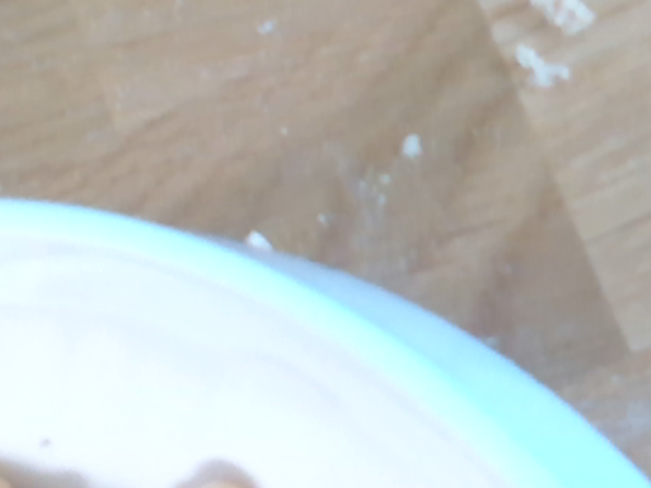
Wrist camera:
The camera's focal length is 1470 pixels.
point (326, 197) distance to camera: 17.9 cm
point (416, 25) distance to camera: 17.6 cm
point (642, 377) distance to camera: 16.5 cm
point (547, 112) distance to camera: 17.0 cm
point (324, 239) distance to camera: 17.9 cm
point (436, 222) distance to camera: 17.4 cm
